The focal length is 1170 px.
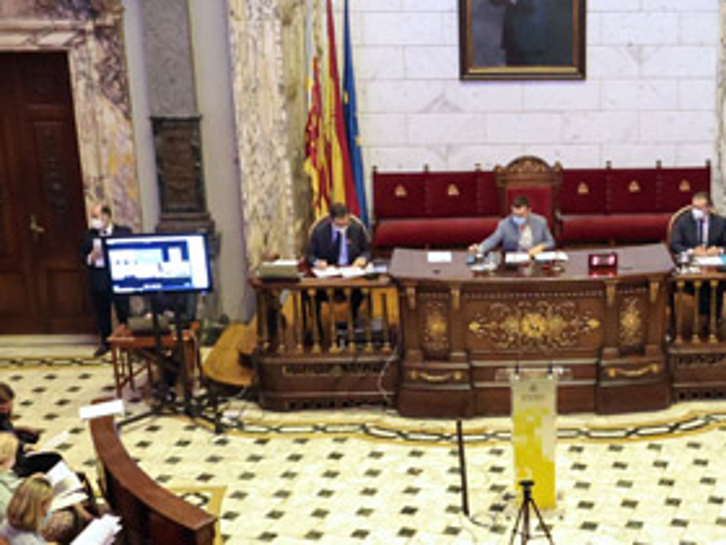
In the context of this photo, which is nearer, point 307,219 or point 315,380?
point 315,380

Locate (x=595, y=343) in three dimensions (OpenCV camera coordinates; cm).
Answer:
(192, 59, 943)

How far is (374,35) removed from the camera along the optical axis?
12656 millimetres

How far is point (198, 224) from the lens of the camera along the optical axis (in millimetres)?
11453

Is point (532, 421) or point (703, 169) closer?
point (532, 421)

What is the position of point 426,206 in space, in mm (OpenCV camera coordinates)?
(718, -719, 12712)

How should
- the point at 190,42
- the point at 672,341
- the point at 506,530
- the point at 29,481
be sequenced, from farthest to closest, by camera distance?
the point at 190,42 → the point at 672,341 → the point at 506,530 → the point at 29,481

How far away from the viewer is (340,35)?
12592mm

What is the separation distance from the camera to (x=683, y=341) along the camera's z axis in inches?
374

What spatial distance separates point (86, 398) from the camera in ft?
34.6

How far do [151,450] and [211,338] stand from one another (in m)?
2.39

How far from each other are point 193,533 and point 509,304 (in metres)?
4.02

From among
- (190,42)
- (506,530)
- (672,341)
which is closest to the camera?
(506,530)

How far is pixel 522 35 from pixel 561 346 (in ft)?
14.3

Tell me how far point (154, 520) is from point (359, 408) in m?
3.62

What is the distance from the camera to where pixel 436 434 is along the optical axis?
30.2 feet

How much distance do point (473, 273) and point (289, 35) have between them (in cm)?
363

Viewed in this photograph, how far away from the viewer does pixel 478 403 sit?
31.0 ft

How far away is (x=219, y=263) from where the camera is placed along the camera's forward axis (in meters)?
11.7

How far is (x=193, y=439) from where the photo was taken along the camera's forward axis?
373 inches

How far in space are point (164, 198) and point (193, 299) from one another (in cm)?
103

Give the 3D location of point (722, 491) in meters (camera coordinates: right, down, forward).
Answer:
(2.52, 1.54, 7.90)

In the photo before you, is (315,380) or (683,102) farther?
(683,102)
